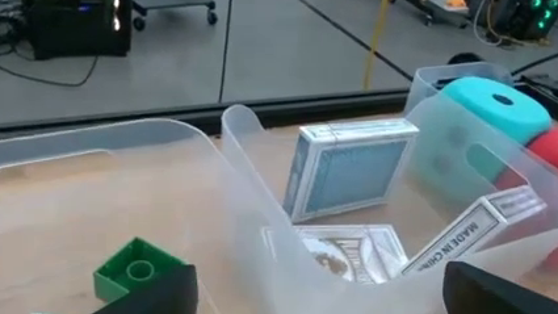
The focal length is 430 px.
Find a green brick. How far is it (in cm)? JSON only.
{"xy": [139, 263], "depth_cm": 21.9}
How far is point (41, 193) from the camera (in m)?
0.270
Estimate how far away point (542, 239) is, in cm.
22.3
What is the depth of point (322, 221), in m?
0.306
